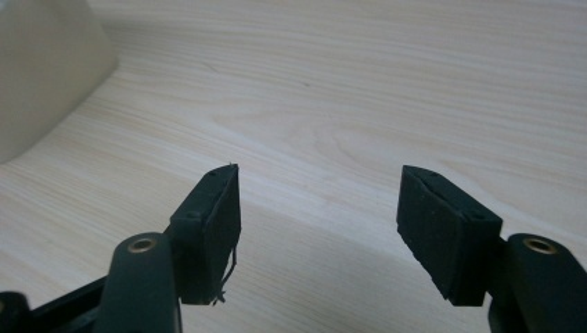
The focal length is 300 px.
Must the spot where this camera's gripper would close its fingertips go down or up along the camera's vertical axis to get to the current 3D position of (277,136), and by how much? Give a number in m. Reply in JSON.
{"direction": "up", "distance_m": 0.027}

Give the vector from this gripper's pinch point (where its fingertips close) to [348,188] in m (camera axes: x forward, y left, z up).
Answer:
(0.068, -0.024, -0.006)

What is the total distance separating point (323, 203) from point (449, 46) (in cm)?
18.6

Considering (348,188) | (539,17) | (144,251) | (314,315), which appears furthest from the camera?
(539,17)

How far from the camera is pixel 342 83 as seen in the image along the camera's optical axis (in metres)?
0.235

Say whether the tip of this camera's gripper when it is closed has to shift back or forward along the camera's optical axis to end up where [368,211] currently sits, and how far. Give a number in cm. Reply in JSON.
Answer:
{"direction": "forward", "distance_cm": 5.7}

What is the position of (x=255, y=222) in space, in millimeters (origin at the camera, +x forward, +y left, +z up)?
(171, 21, -32)

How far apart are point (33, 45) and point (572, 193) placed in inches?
13.73

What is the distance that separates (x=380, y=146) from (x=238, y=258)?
11.2cm

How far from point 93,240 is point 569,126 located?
11.93 inches

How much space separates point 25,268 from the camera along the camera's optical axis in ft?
0.545

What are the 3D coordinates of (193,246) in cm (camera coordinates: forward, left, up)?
(6.8, 2.3, -1.8)

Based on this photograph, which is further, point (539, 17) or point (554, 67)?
point (539, 17)

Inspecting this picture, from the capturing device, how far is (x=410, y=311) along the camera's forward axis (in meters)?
0.139

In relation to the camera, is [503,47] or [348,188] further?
[503,47]

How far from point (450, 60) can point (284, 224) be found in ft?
0.629

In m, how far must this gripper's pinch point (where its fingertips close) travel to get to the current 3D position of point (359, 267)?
0.065

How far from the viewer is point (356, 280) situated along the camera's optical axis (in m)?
0.148

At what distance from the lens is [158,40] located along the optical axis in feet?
0.974

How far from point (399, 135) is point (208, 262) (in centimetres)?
16.5

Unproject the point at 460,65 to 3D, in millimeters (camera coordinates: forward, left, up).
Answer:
(238, -133, 80)

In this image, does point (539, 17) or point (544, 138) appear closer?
point (544, 138)

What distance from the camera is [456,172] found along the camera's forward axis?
0.180 meters

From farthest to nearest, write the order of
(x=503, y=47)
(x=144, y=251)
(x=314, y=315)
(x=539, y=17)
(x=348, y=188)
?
(x=539, y=17)
(x=503, y=47)
(x=348, y=188)
(x=314, y=315)
(x=144, y=251)

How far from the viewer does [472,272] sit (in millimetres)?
71

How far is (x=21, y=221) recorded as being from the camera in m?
0.185

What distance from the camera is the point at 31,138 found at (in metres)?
0.219
